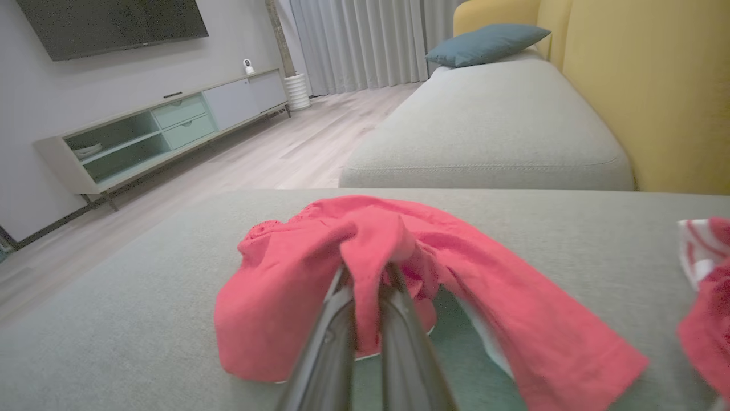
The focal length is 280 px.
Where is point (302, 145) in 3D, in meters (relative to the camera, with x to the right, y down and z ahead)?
(-0.465, -0.613, 2.079)

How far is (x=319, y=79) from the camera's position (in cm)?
384.1

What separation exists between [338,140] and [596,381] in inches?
79.19

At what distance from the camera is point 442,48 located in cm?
151.6

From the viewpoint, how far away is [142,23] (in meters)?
1.92

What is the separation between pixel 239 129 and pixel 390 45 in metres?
2.01

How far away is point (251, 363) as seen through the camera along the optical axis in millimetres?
169

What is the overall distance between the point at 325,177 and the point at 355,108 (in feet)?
5.21

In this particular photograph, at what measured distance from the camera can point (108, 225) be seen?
1.55 metres

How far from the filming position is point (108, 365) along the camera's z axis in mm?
243

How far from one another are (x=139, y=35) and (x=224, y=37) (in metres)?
0.88

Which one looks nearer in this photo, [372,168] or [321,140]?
[372,168]

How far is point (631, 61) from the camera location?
0.51 metres

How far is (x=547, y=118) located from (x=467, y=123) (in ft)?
0.51

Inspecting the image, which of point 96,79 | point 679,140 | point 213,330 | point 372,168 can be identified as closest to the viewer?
point 213,330

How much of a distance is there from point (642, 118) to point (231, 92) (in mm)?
2684

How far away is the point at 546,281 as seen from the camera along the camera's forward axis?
17.3cm

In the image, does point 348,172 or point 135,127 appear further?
point 135,127

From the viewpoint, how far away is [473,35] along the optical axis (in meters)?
1.46

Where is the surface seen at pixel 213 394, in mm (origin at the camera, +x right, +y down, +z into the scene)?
(-109, 120, 198)

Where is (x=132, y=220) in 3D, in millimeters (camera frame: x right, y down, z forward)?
(-1306, -44, 1544)

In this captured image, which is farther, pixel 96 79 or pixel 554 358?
pixel 96 79

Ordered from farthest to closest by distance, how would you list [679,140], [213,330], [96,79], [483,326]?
[96,79], [679,140], [213,330], [483,326]
